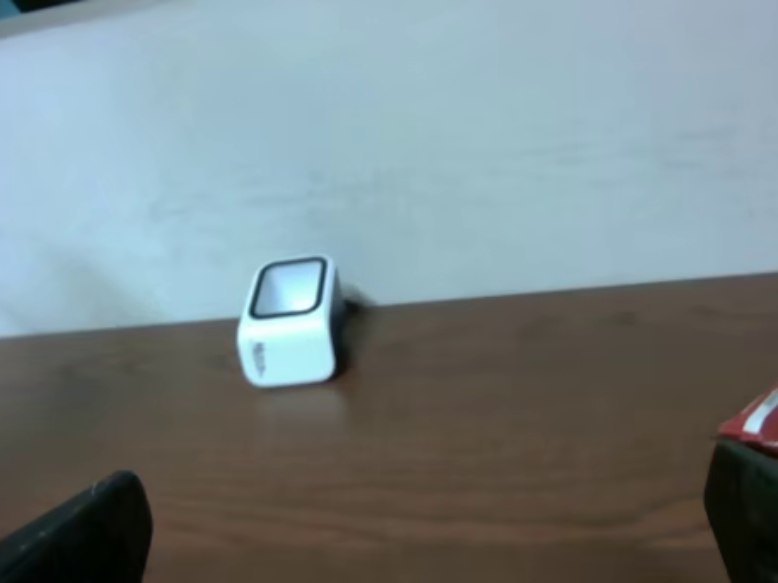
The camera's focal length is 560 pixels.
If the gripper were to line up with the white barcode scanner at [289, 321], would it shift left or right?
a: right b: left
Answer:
b
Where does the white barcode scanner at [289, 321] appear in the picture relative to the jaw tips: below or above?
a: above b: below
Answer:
a
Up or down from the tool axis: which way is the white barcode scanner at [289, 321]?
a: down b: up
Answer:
a
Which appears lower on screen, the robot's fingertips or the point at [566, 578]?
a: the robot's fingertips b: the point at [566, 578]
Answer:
b
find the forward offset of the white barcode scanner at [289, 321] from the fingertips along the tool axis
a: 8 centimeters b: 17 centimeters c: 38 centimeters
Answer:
c
